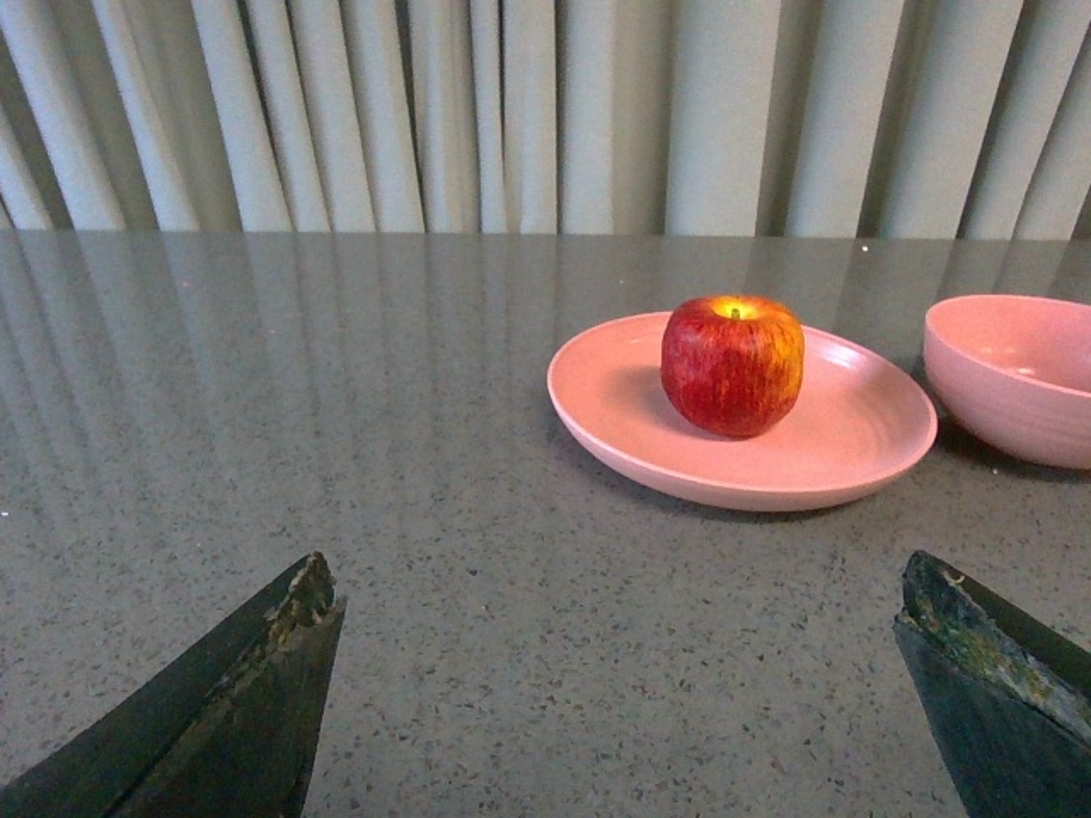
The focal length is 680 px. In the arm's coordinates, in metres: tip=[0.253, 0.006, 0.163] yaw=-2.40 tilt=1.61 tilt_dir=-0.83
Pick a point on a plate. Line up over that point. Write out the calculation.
Plate: at (851, 452)
Where the gripper would land: below the picture
Error right in the picture ≈ 0.147 m
Error up in the picture ≈ 0.209 m
Picture right, in the arm's axes = (cos(yaw), sin(yaw)) = (cos(-2.40), sin(-2.40)) = (-0.737, -0.675)
Picture up, in the arm's axes = (-sin(yaw), cos(yaw)) = (0.675, -0.737)
Move = error right × picture right + error up × picture up = 0.147 × (-0.737, -0.675) + 0.209 × (0.675, -0.737) = (0.033, -0.253) m
Goal = tip + move = (0.253, 0.006) + (0.033, -0.253) = (0.286, -0.247) m
Distance to move = √(0.033² + (-0.253)²) = 0.255 m
Lined up before moving (within 0.02 m)? 0.255 ≥ 0.02, so no
